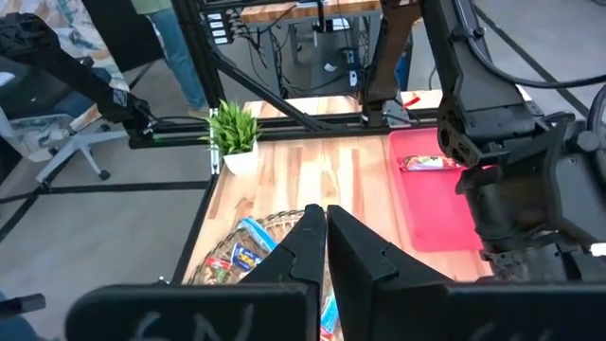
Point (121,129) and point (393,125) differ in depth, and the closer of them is point (393,125).
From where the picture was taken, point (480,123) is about 26 cm away.
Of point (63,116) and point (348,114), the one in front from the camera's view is point (348,114).
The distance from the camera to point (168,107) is 250 cm.
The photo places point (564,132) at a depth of 19 cm.
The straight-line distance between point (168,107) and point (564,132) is 267 cm.
